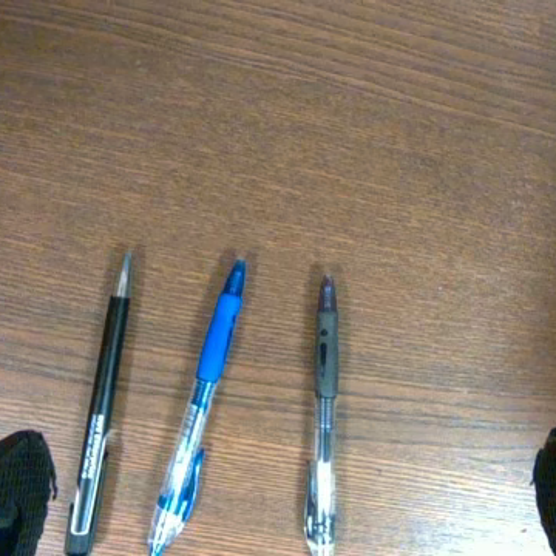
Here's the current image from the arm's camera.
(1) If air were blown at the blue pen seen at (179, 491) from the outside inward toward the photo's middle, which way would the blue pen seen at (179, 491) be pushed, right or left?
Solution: Right
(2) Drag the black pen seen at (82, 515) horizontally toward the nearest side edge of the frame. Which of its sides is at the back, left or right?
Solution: Right
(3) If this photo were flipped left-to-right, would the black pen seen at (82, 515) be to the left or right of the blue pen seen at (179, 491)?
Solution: Right
